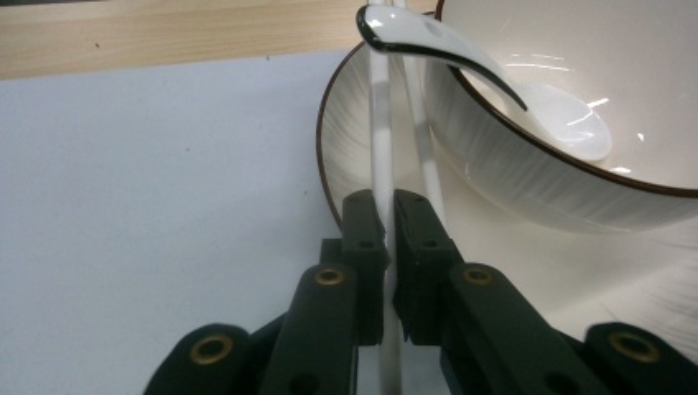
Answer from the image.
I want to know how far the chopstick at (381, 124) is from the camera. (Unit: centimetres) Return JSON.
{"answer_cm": 11.0}
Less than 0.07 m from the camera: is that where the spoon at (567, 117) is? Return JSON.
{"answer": false}
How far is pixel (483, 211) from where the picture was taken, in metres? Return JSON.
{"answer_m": 0.158}
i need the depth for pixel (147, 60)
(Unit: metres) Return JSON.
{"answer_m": 0.228}
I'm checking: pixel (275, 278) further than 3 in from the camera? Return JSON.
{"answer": true}
